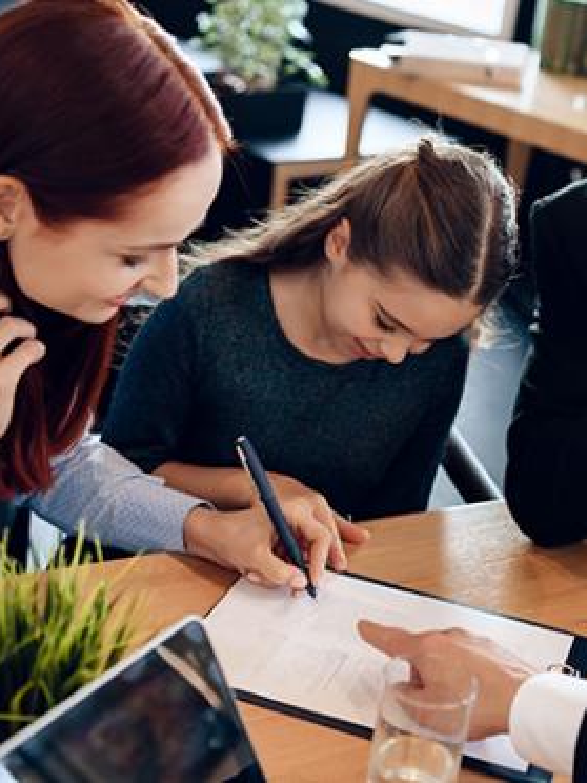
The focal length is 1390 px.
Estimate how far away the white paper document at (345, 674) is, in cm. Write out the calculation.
Opposite edges: (226, 676), (550, 777)
True size ~ 32.0 cm
Size in pixels = sqrt((550 - 226)**2 + (777 - 676)**2) = 339 px
Depth = focal length * true size / size in pixels = 1390 * 32.0 / 339 = 131.2 cm
